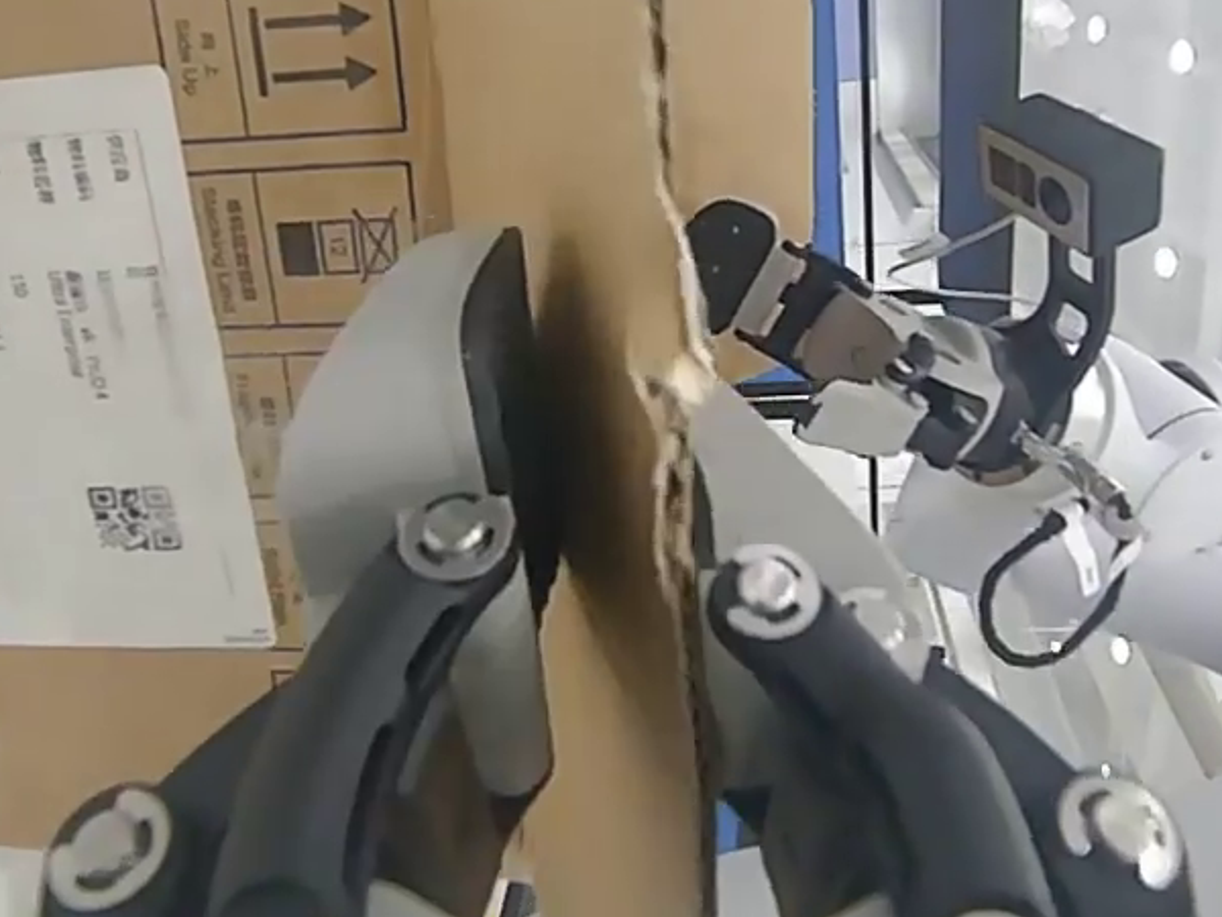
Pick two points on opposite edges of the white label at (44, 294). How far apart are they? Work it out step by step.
True size ~ 12.0 cm
Edge pixels: (3, 80), (112, 644)
Apparent size = sqrt((112 - 3)**2 + (644 - 80)**2) = 574 px
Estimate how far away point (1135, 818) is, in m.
0.070
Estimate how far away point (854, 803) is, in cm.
7.3
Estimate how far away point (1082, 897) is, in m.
0.066
